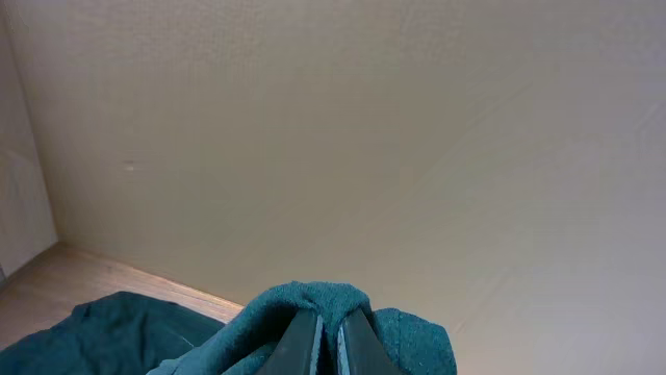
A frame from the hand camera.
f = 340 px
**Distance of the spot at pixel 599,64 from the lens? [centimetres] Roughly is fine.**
Roughly 36 centimetres from the viewpoint.

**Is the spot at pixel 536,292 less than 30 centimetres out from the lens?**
No.

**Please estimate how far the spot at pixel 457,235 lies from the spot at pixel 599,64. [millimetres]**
Approximately 273 millimetres.

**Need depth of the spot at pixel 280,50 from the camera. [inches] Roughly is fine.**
17 inches from the camera.

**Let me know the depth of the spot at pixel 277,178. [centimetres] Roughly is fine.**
About 52 centimetres.

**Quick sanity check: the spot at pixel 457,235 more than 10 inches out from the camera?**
Yes.

